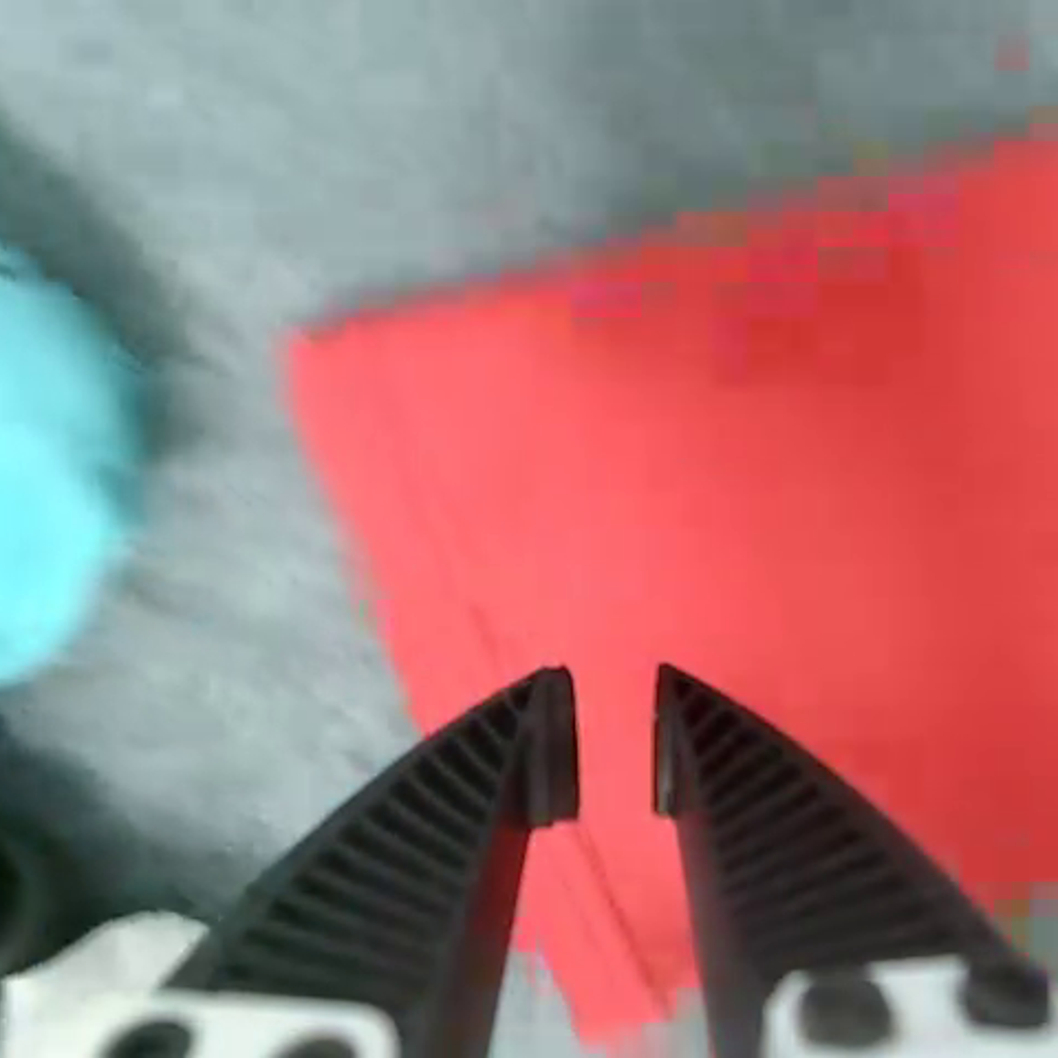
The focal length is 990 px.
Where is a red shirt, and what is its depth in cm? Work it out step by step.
Pixel: (929, 441)
Endpoints: (810, 205), (1008, 898)
Apparent size = √((1008 − 810)² + (898 − 205)²) = 721 px
Real size ≈ 15.0 cm
Distance = focal length × real size / apparent size = 990 × 15.0 / 721 = 20.6 cm
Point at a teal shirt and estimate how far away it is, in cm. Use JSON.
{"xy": [14, 488], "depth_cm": 16.5}
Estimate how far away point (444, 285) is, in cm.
18.6
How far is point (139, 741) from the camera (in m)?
0.209
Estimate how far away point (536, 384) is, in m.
0.190
